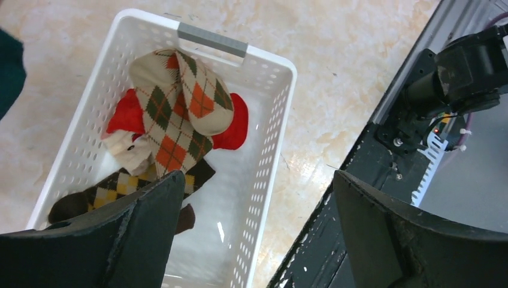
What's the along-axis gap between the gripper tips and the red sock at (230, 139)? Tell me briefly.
It's 14.8 cm.

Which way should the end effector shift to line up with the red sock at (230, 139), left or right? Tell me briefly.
Left for the red sock at (230, 139).

